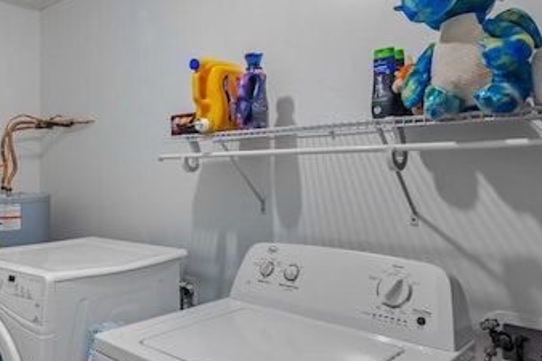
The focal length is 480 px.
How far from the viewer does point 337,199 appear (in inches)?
67.3

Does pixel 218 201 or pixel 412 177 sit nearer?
pixel 412 177

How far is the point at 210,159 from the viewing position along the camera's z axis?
2.03 meters

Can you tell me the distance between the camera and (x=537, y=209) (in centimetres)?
138

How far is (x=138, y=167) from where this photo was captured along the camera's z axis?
232 centimetres

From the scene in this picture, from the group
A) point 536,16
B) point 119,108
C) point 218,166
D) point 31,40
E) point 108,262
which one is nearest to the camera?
point 536,16

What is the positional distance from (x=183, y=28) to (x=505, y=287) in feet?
5.22

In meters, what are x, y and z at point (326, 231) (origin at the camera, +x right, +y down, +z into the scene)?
(0.18, 0.18, 1.73)

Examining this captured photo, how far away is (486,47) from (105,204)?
195 cm

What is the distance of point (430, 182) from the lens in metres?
1.53

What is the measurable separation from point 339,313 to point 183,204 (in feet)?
3.28

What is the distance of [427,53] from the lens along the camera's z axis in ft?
4.24

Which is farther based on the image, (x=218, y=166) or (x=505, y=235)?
(x=218, y=166)

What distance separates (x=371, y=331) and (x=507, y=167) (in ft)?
1.88

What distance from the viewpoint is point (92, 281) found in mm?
1444

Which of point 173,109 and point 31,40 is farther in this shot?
point 31,40

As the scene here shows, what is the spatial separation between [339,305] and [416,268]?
0.74ft

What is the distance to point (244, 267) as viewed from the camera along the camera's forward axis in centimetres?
159

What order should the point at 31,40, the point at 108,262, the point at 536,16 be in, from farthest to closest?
the point at 31,40 > the point at 108,262 > the point at 536,16

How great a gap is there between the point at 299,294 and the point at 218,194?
70 cm

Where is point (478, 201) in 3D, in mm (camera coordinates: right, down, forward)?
(561, 59, 1455)

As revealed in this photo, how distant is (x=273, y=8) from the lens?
1865mm

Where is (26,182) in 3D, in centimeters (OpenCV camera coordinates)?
(-156, 1, 284)
